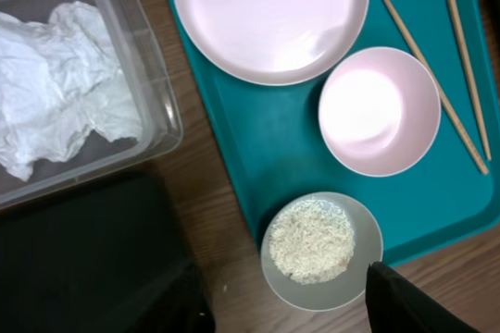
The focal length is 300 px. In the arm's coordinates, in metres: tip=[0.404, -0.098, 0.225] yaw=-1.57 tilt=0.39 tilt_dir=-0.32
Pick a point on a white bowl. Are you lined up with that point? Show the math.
White bowl: at (381, 105)
Going straight down, the gripper lands at: (255, 181)
Offset right in the picture: about 0.133 m
Offset up in the picture: about 0.082 m
Picture right, in the arm's axes = (cos(yaw), sin(yaw)) = (cos(-1.57), sin(-1.57)) = (0.001, -1.000)
Picture up, in the arm's axes = (-sin(yaw), cos(yaw)) = (1.000, 0.001)
Move = offset right * picture right + offset up * picture up = 0.133 * (0.001, -1.000) + 0.082 * (1.000, 0.001) = (0.082, -0.133) m
Goal = tip + move = (0.404, -0.098) + (0.082, -0.133) = (0.486, -0.231) m
Length of the move = sqrt(0.082^2 + (-0.133)^2) = 0.156 m
Lined up (within 0.02 m)? 0.156 >= 0.02, so no
